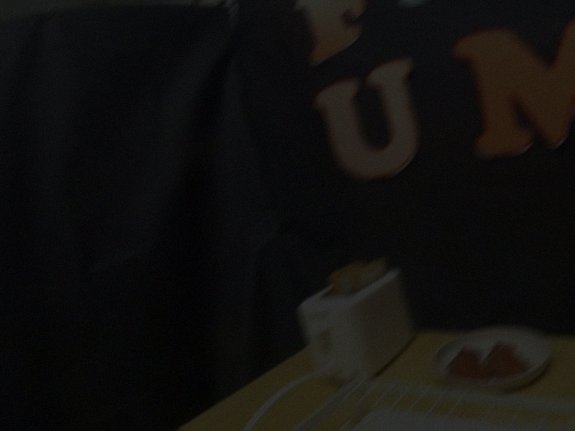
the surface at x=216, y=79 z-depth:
1266mm.
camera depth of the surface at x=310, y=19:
1073mm.
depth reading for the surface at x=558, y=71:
642mm.
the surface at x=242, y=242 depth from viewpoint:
1221mm.
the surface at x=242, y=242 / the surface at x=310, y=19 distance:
722mm.
